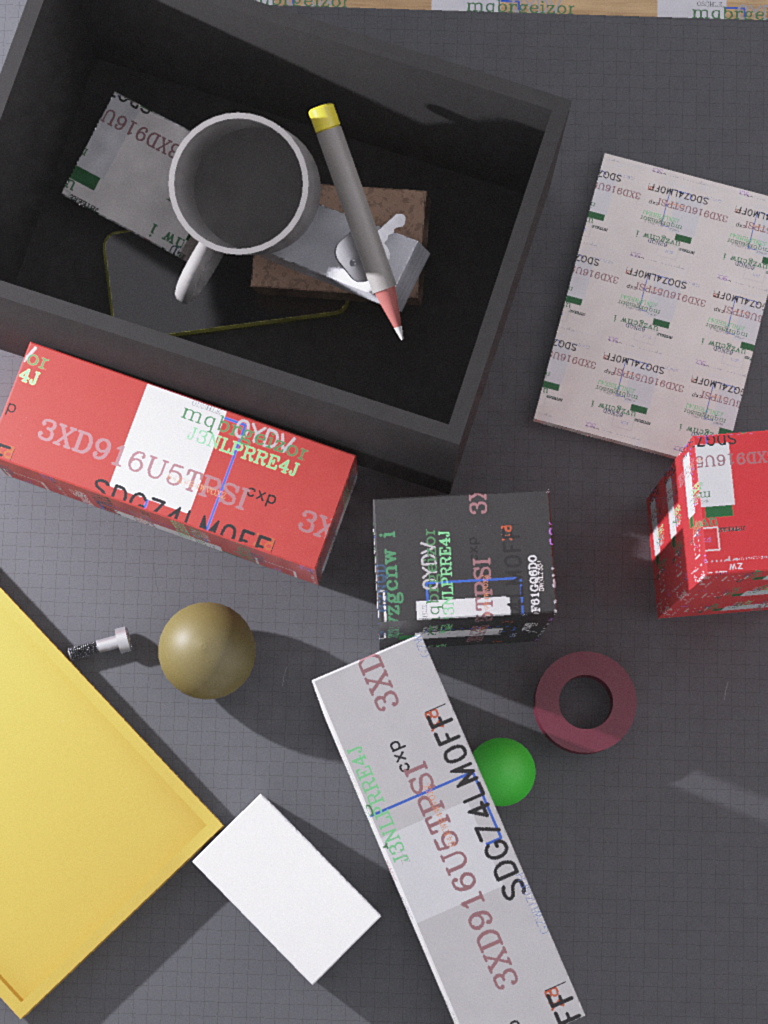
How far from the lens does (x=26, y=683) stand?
140.0 centimetres

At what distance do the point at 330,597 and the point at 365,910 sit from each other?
19.1cm

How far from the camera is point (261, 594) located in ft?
4.629

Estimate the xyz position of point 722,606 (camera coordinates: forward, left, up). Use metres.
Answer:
(1.367, -0.196, -0.055)

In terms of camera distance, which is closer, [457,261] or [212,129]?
[212,129]

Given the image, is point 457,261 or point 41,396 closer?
point 41,396

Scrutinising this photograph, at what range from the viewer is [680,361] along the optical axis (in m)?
1.423

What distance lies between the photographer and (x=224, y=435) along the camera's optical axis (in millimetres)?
1349

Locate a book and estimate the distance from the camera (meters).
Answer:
(659, 310), 1.428 meters

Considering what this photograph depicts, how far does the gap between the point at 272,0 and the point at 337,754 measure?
1.058m

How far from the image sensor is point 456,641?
4.522 feet

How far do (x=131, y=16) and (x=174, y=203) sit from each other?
0.143m

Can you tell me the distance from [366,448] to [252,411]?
0.227ft

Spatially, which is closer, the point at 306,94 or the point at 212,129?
the point at 212,129

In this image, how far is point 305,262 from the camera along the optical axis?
4.464 ft

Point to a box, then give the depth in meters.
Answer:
(175, 463), 1.347 meters

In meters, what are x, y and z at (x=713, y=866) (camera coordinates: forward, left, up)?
(1.388, -0.194, -0.209)

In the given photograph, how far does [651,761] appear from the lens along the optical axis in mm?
1397

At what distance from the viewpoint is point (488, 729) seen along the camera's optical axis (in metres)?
1.399
